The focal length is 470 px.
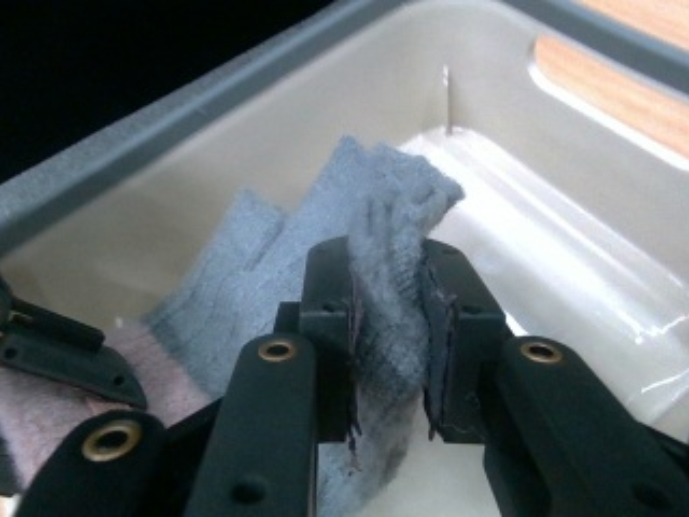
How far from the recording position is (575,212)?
220 millimetres

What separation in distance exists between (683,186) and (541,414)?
0.512ft

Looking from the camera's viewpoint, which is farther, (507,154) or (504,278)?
(507,154)

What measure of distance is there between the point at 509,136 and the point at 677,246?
88 mm

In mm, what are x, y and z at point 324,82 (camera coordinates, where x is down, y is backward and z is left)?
(-78, -208, 9)

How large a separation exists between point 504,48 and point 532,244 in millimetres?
88

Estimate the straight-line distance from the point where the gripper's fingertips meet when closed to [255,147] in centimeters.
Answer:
12.1

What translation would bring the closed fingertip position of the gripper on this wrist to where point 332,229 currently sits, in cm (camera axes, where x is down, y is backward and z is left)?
(-1.4, -1.1, 1.0)

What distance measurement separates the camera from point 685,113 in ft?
0.512

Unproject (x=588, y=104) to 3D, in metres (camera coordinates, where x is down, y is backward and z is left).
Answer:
(-0.061, -0.186, -0.097)

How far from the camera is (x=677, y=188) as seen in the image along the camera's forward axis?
17.4 cm

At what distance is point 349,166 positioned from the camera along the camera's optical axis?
5.04 inches

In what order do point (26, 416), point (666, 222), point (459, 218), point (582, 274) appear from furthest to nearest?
point (459, 218)
point (582, 274)
point (666, 222)
point (26, 416)

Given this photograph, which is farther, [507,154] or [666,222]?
[507,154]

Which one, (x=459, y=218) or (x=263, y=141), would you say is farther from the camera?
(x=459, y=218)

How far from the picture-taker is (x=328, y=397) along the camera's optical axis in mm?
80

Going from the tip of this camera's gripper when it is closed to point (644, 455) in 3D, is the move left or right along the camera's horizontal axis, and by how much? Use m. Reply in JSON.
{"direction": "right", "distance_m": 0.027}

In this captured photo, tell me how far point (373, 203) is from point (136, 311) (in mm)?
167

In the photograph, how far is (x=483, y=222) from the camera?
0.229 meters

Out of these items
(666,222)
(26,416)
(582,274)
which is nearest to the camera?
(26,416)

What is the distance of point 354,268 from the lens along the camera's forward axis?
0.322 ft

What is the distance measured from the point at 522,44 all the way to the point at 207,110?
0.132 meters

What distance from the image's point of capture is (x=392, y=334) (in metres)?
0.091

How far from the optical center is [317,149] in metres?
0.233

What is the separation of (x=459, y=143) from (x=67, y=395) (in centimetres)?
21.8

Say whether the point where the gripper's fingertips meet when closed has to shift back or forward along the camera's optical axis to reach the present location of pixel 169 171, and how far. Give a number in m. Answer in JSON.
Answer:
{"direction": "forward", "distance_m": 0.079}

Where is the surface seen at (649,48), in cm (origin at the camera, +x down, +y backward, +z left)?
(-6.7, -15.0, -9.7)
